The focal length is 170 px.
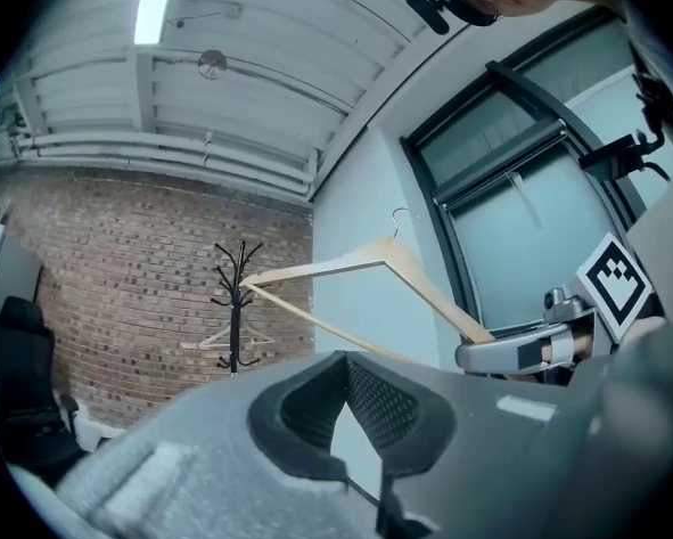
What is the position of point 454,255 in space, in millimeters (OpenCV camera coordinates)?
(603, -70, 770)

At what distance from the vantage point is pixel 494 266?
67.0 cm

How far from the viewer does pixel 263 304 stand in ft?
4.27

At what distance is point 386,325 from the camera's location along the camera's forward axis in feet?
2.69

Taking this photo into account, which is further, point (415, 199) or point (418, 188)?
point (418, 188)

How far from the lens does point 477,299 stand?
689 millimetres

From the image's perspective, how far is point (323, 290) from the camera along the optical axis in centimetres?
139.5

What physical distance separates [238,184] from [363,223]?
4.220ft

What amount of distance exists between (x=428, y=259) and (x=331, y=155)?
130.6 centimetres

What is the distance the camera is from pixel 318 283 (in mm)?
1498

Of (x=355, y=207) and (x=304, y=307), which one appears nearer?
(x=355, y=207)

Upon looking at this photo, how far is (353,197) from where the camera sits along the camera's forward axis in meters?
1.23

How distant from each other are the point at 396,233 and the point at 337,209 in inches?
29.59

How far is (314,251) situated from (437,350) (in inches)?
52.67

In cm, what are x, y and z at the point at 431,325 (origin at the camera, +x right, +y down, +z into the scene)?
(38.2, 22.7, 62.4)

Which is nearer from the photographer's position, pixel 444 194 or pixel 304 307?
pixel 444 194

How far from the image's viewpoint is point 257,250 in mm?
1416

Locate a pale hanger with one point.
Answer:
(212, 340)
